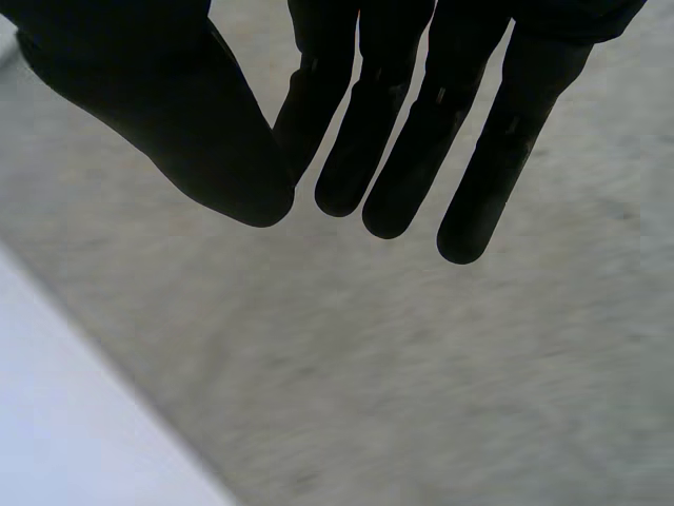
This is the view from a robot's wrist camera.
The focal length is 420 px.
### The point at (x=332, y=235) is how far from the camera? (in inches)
Roughly 22.1 inches.

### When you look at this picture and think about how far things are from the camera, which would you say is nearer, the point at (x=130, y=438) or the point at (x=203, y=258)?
The point at (x=130, y=438).

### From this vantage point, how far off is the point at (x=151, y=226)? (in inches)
Roughly 22.7 inches.

